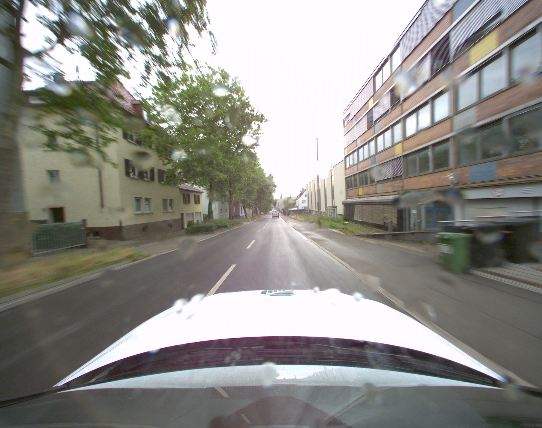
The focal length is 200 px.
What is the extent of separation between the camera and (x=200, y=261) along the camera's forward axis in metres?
6.78

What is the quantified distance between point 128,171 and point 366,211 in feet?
80.3

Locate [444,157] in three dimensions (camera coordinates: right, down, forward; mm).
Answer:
(14925, -4778, 17885)

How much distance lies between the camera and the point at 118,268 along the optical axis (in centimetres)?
580

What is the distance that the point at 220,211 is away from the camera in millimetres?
43295

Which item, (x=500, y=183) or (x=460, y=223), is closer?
(x=460, y=223)

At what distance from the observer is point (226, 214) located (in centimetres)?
4762

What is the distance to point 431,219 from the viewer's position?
60.4ft

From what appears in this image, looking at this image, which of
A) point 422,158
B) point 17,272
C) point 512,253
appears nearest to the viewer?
point 17,272

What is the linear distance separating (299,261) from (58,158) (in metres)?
19.8

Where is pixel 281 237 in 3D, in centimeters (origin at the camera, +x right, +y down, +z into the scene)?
(43, 160, 1325)

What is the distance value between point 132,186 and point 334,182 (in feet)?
106

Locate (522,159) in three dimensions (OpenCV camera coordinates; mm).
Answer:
(11545, -2431, 9455)

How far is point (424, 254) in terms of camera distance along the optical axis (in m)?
7.07

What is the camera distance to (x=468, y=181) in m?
12.1

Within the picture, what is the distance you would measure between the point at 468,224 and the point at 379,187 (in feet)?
61.9

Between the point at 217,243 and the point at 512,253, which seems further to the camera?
the point at 217,243

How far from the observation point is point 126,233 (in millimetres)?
15595

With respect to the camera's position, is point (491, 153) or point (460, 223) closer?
point (460, 223)

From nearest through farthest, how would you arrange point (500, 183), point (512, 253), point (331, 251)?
1. point (512, 253)
2. point (331, 251)
3. point (500, 183)

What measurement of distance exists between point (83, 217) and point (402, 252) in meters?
20.5

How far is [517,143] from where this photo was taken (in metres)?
13.0

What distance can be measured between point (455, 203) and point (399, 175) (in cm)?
997
